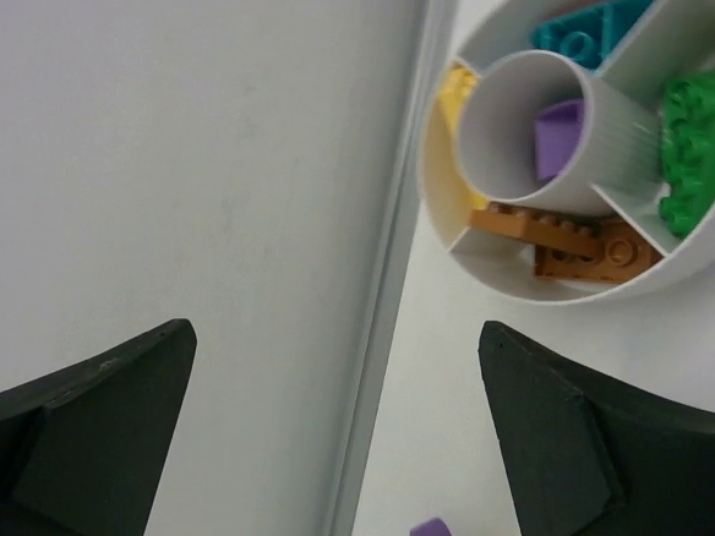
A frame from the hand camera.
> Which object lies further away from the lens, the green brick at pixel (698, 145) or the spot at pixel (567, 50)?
spot at pixel (567, 50)
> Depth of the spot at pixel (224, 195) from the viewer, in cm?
38
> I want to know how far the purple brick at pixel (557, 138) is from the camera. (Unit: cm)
23
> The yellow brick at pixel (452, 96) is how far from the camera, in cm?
24
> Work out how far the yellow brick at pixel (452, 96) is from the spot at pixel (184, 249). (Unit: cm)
23
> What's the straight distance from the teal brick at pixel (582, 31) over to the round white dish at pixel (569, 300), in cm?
13
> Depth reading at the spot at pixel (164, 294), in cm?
37
